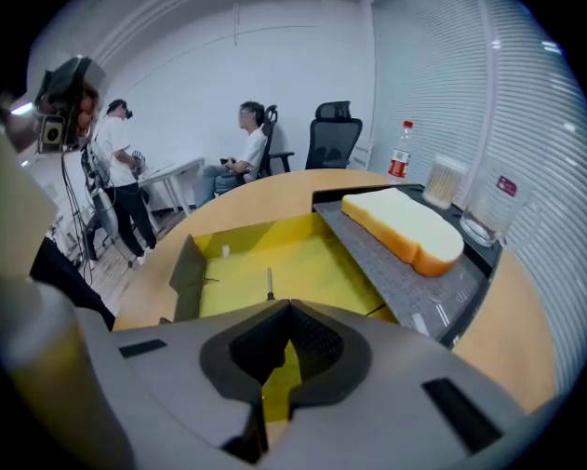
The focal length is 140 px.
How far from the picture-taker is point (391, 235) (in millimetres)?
119

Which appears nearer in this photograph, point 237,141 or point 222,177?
point 222,177

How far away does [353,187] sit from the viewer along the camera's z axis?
0.20m

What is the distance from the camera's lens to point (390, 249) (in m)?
0.12

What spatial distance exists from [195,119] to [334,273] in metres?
2.08

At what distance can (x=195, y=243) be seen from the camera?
0.18 meters

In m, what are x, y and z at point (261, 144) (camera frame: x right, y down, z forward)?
(-0.262, -0.746, 1.025)

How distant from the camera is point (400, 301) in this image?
8.4 cm

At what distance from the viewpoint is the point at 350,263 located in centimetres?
18.2

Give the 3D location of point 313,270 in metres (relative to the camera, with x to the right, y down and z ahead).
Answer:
(0.025, 0.046, 0.180)

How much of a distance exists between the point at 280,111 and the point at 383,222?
1.64 m

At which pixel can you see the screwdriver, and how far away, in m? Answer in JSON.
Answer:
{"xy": [269, 278], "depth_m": 0.174}

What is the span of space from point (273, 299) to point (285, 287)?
0.02 m

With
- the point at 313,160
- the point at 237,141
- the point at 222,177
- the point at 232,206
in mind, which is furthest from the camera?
the point at 237,141

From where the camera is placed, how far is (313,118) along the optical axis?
118.8 centimetres

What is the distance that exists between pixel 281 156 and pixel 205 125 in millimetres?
1098

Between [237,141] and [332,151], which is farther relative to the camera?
[237,141]

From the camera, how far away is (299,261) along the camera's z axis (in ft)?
0.63

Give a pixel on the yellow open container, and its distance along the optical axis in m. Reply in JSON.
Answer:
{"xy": [302, 268], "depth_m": 0.183}
